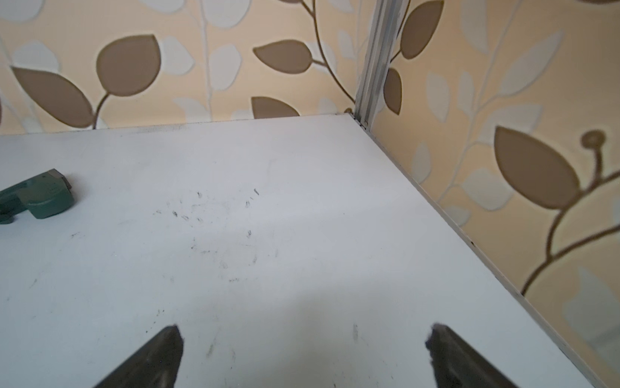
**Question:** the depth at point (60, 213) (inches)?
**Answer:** approximately 10.8 inches

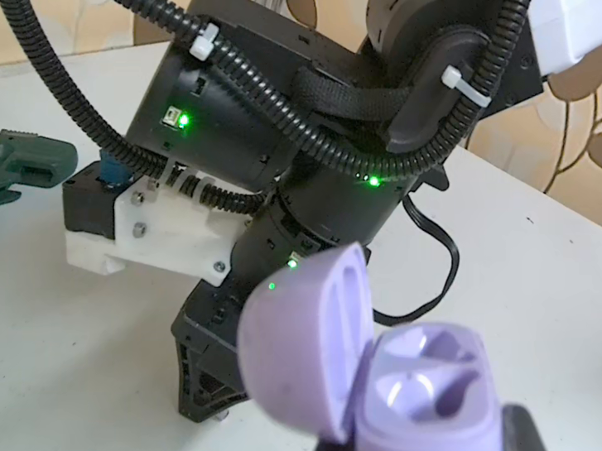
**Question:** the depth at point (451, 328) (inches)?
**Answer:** approximately 3.4 inches

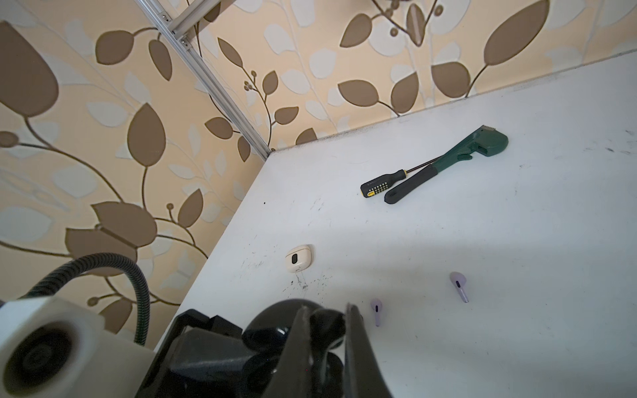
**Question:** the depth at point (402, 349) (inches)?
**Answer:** approximately 11.0 inches

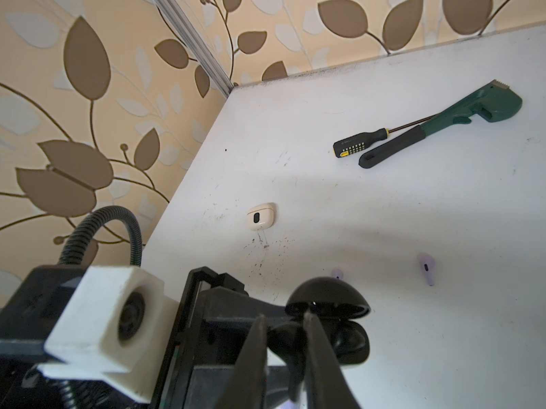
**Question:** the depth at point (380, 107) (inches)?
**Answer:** approximately 16.8 inches

